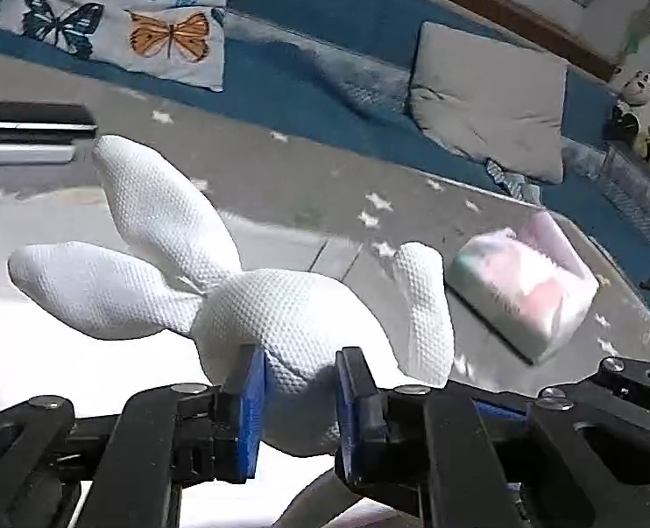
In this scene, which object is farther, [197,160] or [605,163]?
[605,163]

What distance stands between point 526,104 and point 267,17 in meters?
0.94

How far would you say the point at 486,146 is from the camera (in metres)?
2.08

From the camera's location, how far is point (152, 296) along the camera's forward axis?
0.554ft

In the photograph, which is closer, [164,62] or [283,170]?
[283,170]

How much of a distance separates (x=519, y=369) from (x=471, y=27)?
193.0 cm

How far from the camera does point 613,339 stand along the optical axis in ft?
2.20

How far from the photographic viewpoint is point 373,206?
0.67 metres

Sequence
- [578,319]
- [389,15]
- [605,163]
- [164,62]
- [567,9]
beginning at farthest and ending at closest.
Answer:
1. [567,9]
2. [605,163]
3. [389,15]
4. [164,62]
5. [578,319]

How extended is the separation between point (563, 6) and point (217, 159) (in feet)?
9.28

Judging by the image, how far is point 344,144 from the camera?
167.1cm

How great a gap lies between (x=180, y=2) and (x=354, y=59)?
66.8 cm

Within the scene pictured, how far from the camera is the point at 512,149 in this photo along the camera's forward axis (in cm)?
211.7

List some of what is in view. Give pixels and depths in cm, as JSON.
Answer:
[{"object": "blue mat", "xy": [281, 67], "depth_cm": 188.6}, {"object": "pastel soft pack", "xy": [528, 294], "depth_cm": 54.4}, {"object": "white plush rabbit", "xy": [287, 325], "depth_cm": 15.1}, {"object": "grey pillow", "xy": [493, 101], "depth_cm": 210.3}]

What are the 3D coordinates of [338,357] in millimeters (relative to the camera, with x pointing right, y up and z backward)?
(3, -21, -146)

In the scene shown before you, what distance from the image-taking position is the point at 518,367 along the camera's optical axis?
0.55 m

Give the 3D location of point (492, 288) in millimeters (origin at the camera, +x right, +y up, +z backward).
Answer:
(147, -23, -561)

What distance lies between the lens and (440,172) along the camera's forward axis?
72.12 inches
